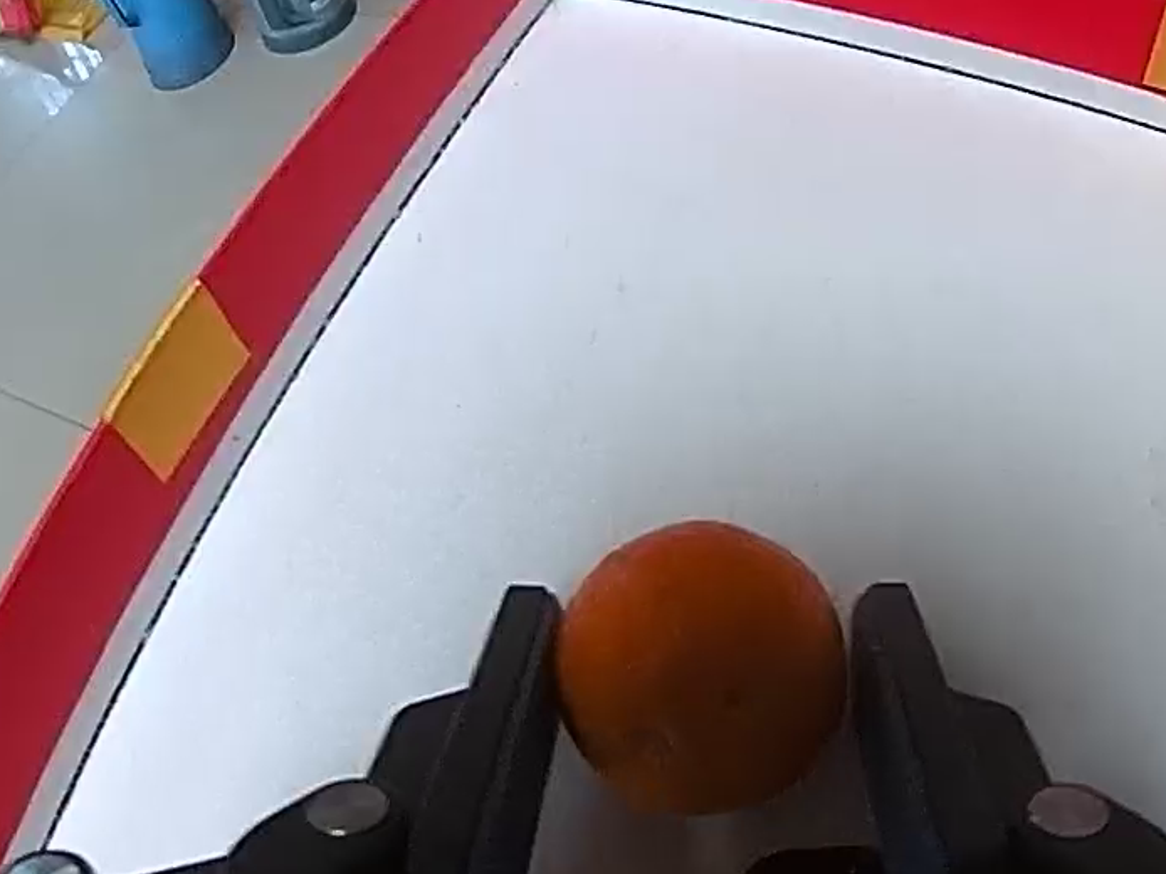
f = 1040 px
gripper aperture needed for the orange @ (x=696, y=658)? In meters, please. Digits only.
0.030

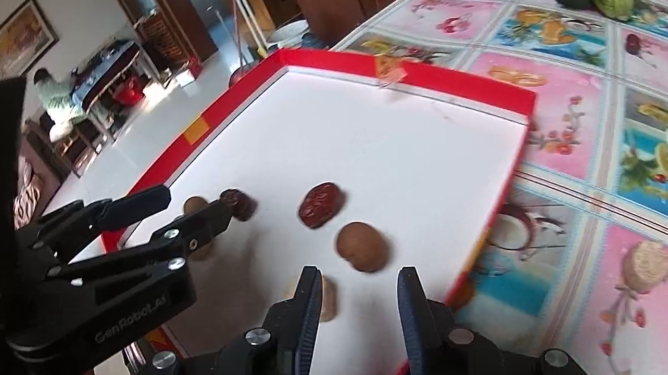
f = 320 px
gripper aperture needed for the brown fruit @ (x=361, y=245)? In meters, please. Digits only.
0.029

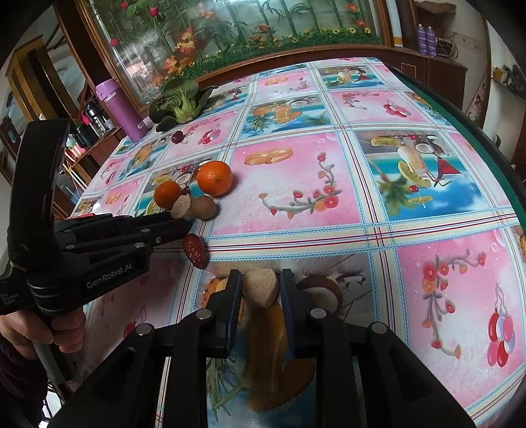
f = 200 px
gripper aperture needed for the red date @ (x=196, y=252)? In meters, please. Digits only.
0.017

